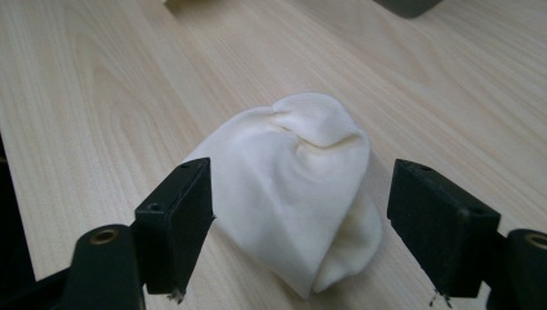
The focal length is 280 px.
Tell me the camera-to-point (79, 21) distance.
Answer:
22.0 cm, roughly.
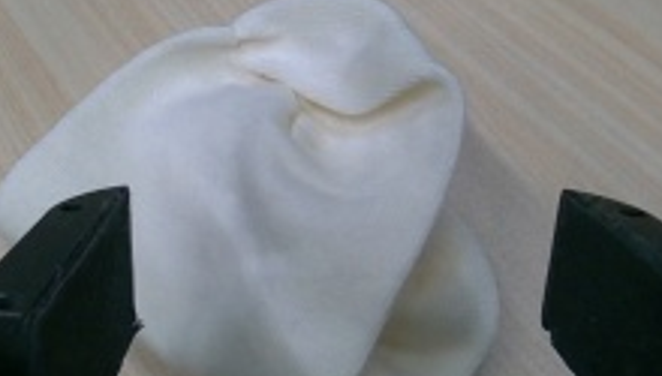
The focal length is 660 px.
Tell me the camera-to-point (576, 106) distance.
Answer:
15.9 cm, roughly.
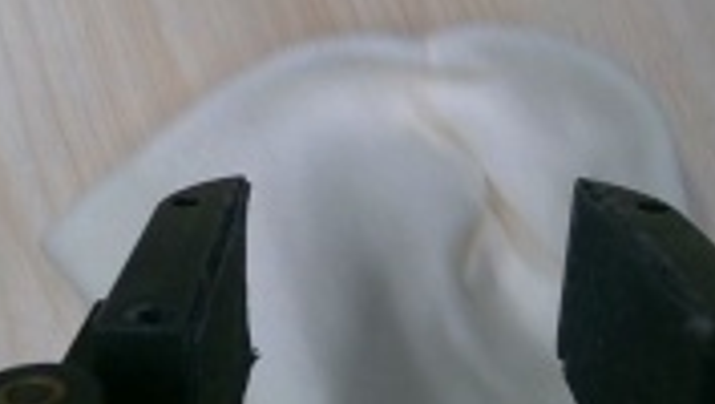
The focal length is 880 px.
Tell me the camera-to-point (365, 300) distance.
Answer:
13.3 cm, roughly.
